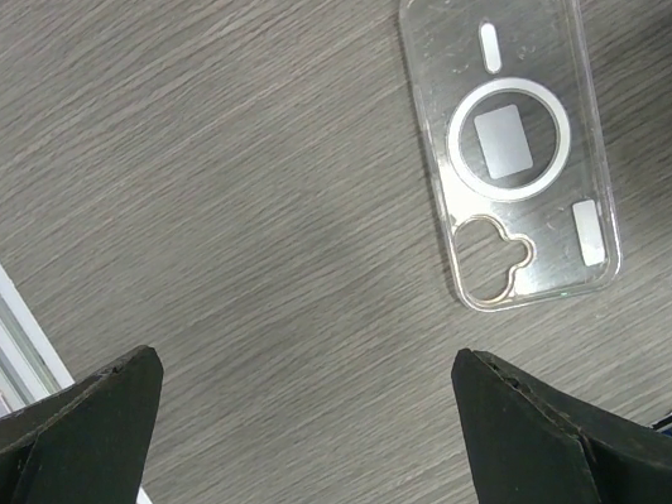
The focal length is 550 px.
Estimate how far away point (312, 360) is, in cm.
27.3
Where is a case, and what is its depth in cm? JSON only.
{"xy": [495, 52], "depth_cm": 24.6}
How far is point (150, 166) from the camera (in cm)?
26.8
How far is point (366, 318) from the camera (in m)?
0.27
